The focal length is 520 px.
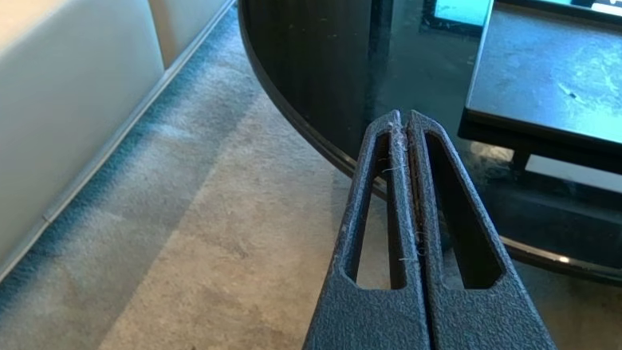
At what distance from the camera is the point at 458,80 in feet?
1.862

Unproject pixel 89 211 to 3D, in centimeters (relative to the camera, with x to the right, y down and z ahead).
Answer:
(-41.7, 6.9, 103.3)

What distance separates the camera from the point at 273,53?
60.3cm

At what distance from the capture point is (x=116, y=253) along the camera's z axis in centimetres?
96.4

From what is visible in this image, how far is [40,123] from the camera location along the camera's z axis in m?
0.768

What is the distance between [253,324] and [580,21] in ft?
2.147

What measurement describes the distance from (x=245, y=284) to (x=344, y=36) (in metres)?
0.476

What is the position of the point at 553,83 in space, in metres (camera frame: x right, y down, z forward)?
(0.268, -0.101, 0.550)

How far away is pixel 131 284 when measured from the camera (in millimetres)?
922

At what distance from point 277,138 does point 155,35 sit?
1.027ft

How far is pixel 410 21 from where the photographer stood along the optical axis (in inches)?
25.43

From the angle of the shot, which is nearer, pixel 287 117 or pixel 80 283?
pixel 287 117

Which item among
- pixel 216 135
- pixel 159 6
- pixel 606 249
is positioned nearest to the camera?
pixel 606 249

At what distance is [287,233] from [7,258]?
42.8cm

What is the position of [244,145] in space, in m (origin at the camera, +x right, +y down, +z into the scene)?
(-0.139, -0.062, 1.123)

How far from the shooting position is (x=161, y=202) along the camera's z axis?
40.80 inches

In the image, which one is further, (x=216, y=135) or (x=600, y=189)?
(x=216, y=135)

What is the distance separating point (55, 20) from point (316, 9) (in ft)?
1.199

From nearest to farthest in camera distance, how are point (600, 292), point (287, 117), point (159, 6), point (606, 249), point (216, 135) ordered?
1. point (606, 249)
2. point (287, 117)
3. point (600, 292)
4. point (159, 6)
5. point (216, 135)

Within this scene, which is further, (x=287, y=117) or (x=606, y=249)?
(x=287, y=117)

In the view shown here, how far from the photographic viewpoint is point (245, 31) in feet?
2.065

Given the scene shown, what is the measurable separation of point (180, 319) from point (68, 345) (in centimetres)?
17.1

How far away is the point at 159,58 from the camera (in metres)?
1.045
